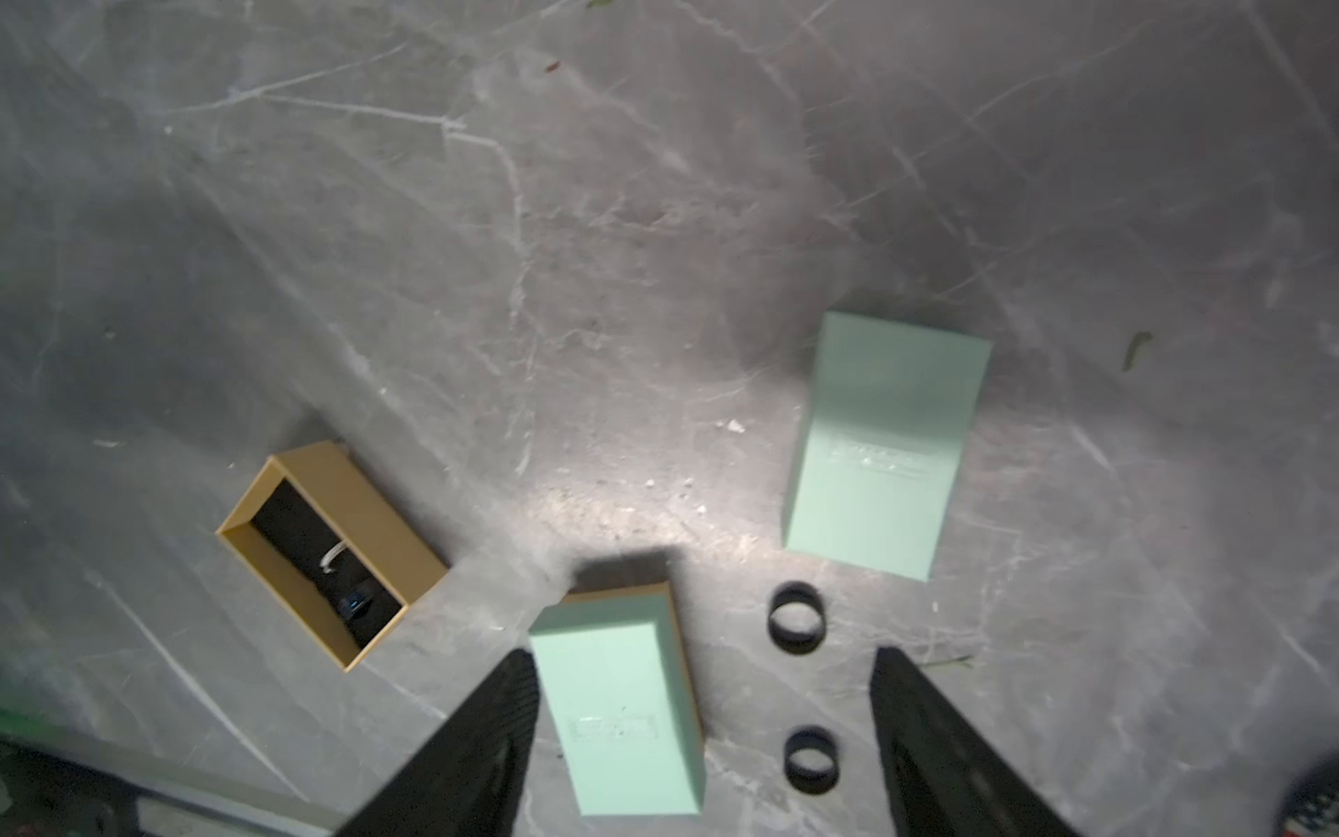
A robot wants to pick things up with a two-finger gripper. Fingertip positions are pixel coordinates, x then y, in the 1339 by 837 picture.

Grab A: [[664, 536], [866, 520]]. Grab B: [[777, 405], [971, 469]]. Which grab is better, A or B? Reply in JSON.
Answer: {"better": "B", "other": "finger_hits_object"}

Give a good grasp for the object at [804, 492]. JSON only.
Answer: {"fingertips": [[769, 419], [981, 464]]}

